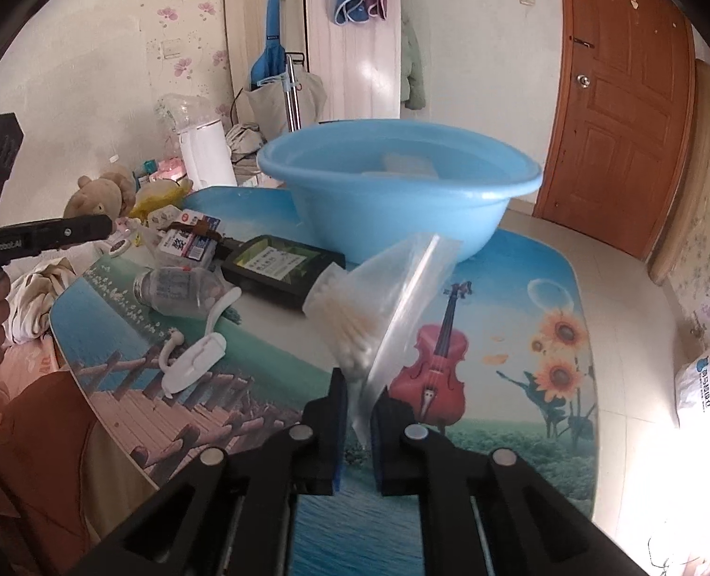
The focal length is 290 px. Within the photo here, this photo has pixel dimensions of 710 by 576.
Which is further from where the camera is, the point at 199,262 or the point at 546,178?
the point at 546,178

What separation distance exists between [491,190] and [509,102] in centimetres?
152.0

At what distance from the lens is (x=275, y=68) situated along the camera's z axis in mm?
768

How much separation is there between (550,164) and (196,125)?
1.62 meters

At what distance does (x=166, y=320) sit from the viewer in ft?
0.67

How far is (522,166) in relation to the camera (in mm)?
214

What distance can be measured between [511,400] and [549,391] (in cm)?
3.2

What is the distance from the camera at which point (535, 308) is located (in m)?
0.20

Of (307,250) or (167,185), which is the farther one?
(167,185)

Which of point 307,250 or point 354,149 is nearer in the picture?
point 307,250

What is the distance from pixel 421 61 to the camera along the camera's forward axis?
1125 mm

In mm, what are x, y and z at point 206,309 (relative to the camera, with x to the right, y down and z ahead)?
(-114, 16, 201)

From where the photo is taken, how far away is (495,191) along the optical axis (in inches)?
5.82

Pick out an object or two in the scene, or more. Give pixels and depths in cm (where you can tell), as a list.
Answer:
- blue basin [400, 190]: 14.8 cm
- box [192, 245]: 23.2 cm
- dark flat bottle [281, 265]: 21.3 cm
- white hook [192, 360]: 15.5 cm
- clear jar [178, 290]
- picture-printed table [503, 407]: 14.5 cm

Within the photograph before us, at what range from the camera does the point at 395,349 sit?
0.10 m

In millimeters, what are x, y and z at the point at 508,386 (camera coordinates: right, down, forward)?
(96, 61, 155)

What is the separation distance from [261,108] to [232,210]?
0.69m

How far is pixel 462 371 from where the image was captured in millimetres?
167
